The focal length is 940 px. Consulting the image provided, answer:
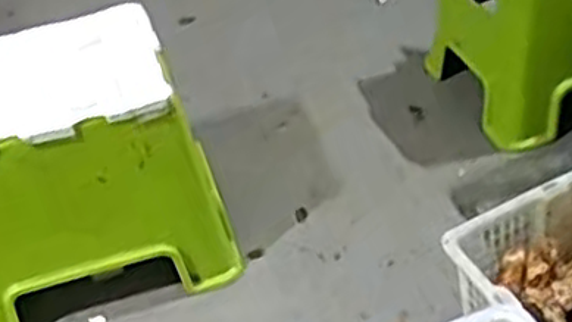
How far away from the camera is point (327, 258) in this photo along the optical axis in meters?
1.239

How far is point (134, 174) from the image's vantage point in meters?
1.103

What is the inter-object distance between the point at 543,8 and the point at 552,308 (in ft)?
1.463

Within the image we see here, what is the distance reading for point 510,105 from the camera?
135.5cm

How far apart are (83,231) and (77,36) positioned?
9.45 inches

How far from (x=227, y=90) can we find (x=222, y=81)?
1.6 centimetres

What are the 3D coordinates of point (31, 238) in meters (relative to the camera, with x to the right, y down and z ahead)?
(-0.303, 0.093, 1.117)

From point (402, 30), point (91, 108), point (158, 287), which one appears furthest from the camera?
point (402, 30)

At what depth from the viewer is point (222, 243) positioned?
47.72 inches

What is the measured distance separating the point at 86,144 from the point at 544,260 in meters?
0.538

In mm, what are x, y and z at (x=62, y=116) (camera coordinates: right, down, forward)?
(-253, -49, 1070)

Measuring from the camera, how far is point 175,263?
1189mm

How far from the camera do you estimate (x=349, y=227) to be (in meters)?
1.267

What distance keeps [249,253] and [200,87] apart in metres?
0.413

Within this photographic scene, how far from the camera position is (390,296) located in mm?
1179

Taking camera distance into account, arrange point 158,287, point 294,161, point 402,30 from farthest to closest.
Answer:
point 402,30, point 294,161, point 158,287

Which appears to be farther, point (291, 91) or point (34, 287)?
point (291, 91)

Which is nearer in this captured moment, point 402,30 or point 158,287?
point 158,287

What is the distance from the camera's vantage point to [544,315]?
1008mm

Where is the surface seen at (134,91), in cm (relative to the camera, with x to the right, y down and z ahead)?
(-17.3, -7.8, 108.0)

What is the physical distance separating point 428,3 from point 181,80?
440 millimetres

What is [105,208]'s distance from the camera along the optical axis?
112.2cm

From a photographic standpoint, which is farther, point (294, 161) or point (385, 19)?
point (385, 19)
